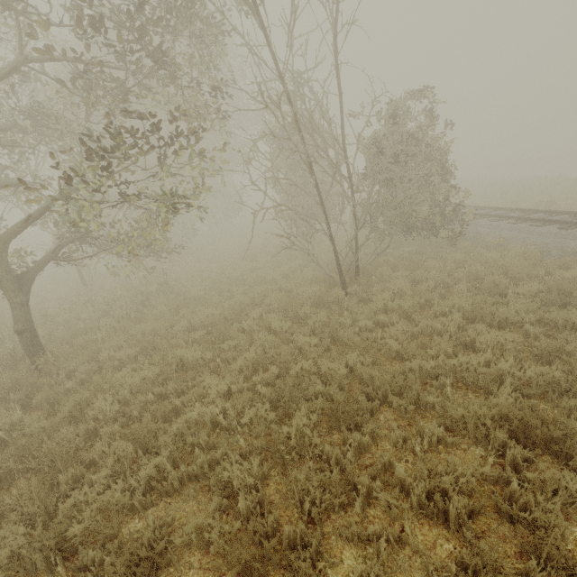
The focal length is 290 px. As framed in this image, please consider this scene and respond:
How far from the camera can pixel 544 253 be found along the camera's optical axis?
938 cm

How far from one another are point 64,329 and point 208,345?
629 centimetres

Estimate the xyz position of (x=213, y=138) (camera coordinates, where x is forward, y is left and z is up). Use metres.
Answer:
(18.36, 4.79, 9.55)

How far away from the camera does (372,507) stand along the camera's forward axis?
348cm

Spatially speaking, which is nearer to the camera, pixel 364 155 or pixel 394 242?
pixel 364 155

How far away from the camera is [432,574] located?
9.25ft

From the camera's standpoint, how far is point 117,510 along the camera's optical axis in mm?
3920

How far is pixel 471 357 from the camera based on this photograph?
4934 mm

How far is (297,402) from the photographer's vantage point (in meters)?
4.80

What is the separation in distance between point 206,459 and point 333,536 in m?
1.96

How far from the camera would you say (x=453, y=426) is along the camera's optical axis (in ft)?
13.8

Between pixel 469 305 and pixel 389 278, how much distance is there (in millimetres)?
2817

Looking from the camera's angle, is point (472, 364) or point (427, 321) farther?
point (427, 321)

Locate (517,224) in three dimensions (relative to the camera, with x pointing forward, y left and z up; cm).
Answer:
(1181, -939, 260)

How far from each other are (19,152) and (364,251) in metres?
12.5

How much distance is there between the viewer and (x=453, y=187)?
10.8m

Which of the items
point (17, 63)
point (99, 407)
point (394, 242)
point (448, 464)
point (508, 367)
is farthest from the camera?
point (394, 242)

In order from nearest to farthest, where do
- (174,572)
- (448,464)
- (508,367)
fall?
(174,572) → (448,464) → (508,367)

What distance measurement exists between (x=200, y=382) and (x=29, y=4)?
8.04 metres

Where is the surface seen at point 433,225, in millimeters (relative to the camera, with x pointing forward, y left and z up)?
(11391, -5713, 2474)

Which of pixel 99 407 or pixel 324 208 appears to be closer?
pixel 99 407

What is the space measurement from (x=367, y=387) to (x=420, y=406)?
888 millimetres

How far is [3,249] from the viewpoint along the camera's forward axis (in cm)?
661
